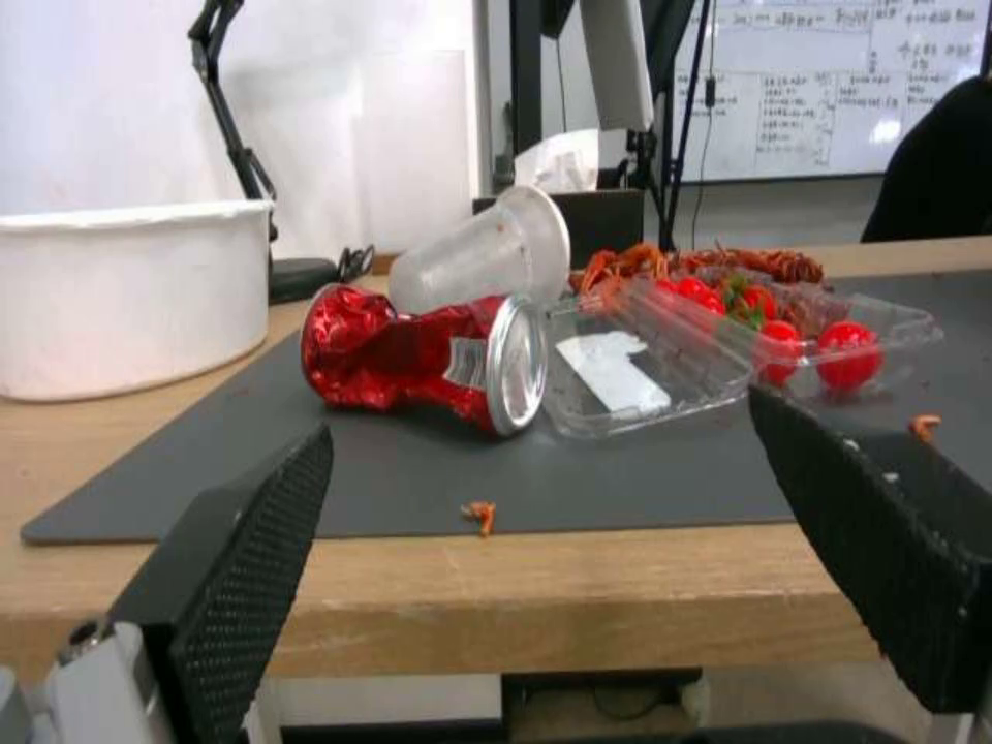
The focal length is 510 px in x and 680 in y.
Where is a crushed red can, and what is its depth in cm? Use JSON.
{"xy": [473, 358], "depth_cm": 24.8}
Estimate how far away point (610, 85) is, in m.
1.38
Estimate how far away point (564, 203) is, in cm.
66.4
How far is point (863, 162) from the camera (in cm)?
237.0
